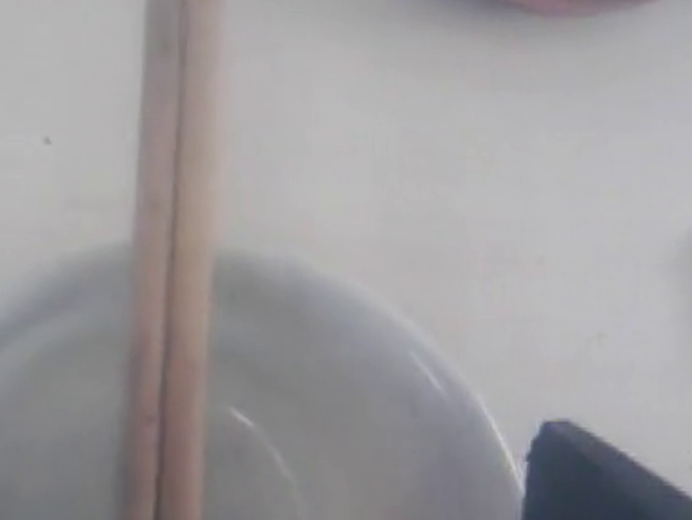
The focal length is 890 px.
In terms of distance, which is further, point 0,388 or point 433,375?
point 433,375

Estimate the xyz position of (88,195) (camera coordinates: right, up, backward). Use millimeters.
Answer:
(-58, 14, -196)

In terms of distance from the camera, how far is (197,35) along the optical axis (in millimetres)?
210

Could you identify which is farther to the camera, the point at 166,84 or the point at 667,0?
the point at 667,0

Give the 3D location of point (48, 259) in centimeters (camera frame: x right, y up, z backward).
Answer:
(-6.5, 0.0, -19.0)

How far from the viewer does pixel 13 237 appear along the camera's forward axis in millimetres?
188

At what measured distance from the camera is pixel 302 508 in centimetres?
20.6

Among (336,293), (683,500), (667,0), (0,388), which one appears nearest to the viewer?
(683,500)

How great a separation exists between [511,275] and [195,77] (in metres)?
0.095

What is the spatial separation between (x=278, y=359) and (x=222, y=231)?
33 millimetres

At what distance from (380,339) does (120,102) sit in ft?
0.275

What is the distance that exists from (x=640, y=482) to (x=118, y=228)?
0.426 feet

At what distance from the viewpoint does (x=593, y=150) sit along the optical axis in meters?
0.251

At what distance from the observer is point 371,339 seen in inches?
8.62

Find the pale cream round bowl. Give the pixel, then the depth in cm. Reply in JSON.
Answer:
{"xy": [384, 486], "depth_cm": 21.5}

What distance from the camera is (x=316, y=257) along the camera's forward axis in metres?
0.216

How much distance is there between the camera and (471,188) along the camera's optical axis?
0.771 ft

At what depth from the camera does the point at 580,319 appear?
0.243 metres
